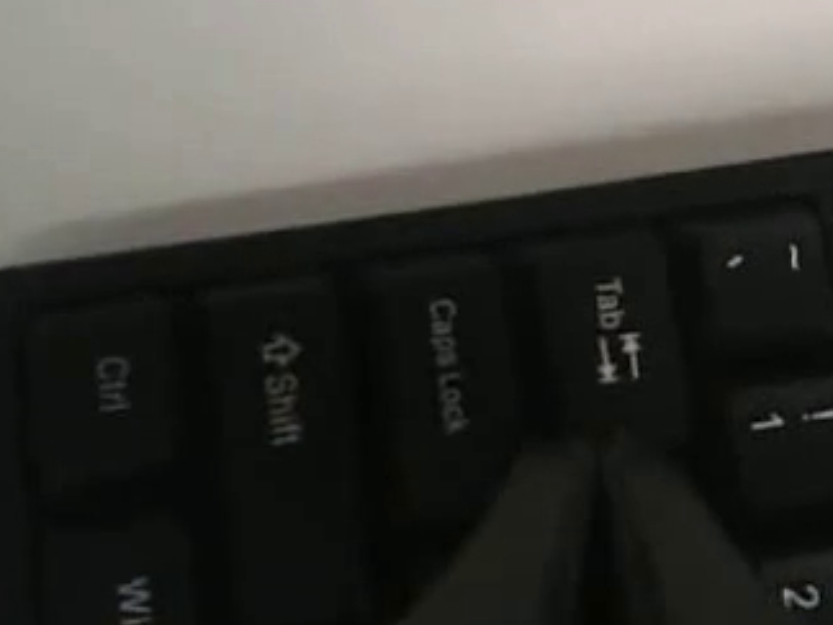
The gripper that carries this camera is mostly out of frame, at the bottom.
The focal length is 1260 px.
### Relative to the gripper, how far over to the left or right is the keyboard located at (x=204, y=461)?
Something like 43 mm to the left.

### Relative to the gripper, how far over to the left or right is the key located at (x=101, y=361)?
Something like 55 mm to the left.

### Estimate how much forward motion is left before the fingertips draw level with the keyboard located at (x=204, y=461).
About 24 mm.

